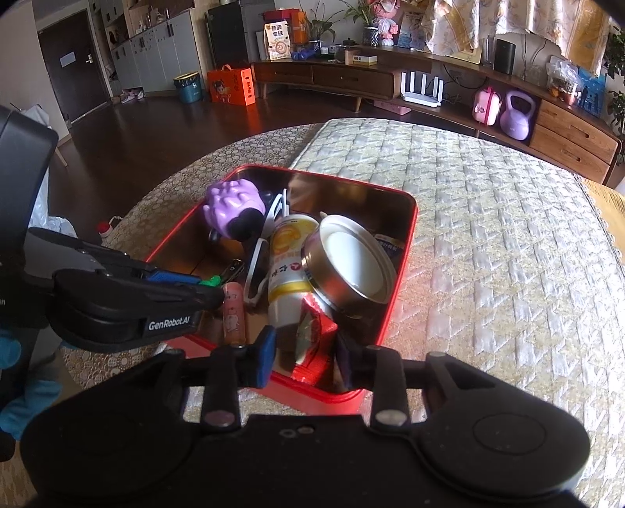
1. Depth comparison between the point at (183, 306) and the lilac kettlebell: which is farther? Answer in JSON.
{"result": "lilac kettlebell"}
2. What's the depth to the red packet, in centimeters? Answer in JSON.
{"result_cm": 14.1}
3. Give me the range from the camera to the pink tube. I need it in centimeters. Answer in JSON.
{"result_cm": 21.8}
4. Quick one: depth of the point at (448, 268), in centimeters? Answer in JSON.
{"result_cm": 25.4}
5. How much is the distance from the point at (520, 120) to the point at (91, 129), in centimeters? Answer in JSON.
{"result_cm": 422.4}
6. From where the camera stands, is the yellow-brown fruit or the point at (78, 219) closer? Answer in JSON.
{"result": null}
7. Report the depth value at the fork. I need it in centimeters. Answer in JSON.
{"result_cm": null}
